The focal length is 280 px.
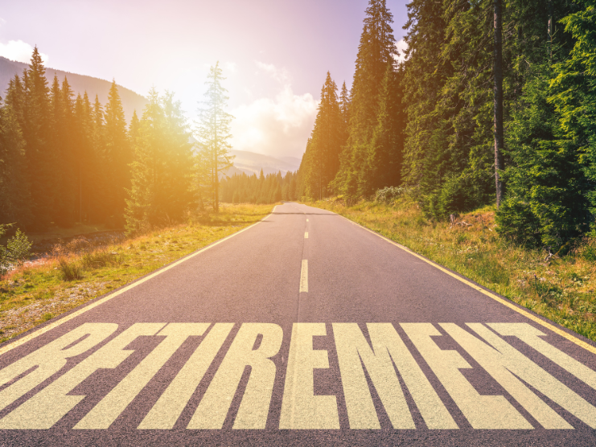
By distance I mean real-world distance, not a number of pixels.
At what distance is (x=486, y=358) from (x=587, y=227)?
8261mm

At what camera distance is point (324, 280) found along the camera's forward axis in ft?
21.7

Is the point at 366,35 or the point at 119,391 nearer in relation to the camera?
the point at 119,391

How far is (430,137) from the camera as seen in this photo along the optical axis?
20625 millimetres

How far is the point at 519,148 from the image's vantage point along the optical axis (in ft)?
32.2

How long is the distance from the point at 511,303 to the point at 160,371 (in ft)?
19.2

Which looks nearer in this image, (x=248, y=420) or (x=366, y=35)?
(x=248, y=420)

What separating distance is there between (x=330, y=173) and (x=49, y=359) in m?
57.6

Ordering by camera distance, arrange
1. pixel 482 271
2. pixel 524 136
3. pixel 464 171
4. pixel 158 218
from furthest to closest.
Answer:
pixel 158 218 → pixel 464 171 → pixel 524 136 → pixel 482 271

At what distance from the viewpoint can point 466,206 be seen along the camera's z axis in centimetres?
1634

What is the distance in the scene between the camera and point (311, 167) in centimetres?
6484

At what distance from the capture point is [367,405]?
8.53ft

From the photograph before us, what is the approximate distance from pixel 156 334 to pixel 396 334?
11.0 feet

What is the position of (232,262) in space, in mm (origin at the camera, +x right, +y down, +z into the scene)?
(-1934, 1162, 8487)

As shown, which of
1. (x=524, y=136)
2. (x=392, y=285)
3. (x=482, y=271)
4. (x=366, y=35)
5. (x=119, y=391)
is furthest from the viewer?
(x=366, y=35)

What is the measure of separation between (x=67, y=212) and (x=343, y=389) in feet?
148

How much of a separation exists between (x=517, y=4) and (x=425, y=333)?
56.0 ft

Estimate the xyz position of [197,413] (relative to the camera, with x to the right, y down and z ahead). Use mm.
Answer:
(-887, 1682, 2525)

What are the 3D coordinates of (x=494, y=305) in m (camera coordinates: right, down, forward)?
(3.56, 1.48, 5.11)

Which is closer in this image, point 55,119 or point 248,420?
point 248,420

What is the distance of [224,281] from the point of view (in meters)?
6.51

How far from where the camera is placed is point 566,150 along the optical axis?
8.49 m

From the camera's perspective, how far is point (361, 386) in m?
2.88
